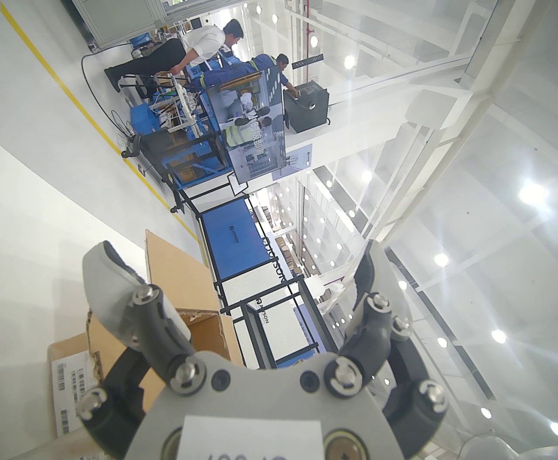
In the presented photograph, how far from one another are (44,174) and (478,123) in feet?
23.328

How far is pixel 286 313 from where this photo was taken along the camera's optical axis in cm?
318.0

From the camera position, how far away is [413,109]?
4.185m

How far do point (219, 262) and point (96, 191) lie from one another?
2.351m

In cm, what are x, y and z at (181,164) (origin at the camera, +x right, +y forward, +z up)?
(-121.3, 294.6, 99.5)

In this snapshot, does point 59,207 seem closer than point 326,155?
Yes

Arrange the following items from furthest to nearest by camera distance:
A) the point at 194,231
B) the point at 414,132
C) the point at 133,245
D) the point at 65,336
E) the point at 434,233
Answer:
the point at 434,233 > the point at 414,132 > the point at 194,231 > the point at 133,245 > the point at 65,336

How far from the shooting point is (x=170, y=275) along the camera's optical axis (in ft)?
1.130

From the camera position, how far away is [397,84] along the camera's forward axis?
4.020 metres

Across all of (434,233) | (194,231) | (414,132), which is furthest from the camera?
(434,233)

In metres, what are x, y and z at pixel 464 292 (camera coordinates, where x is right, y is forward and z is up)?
(6.698, 6.657, -1.982)

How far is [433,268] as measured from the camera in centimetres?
751.2

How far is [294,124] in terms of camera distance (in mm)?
3653

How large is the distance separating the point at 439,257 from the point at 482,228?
1.780 meters

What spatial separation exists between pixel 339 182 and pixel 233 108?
19.025ft

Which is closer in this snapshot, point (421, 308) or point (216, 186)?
point (216, 186)

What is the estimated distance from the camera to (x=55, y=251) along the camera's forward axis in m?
0.326

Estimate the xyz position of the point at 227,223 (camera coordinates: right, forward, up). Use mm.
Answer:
(-745, 4005, 202)

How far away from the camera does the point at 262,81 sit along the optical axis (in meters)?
2.210

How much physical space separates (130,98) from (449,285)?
33.887 ft

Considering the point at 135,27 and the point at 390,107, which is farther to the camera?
the point at 390,107

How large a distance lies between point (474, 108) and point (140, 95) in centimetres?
657.8

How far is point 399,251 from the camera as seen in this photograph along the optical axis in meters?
8.143
